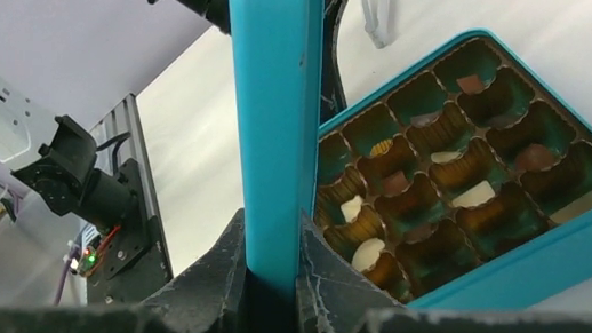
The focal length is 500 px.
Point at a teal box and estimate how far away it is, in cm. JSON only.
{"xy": [477, 185], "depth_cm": 33.3}
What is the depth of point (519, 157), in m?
0.32
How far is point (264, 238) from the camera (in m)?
0.09
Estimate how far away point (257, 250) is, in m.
0.09
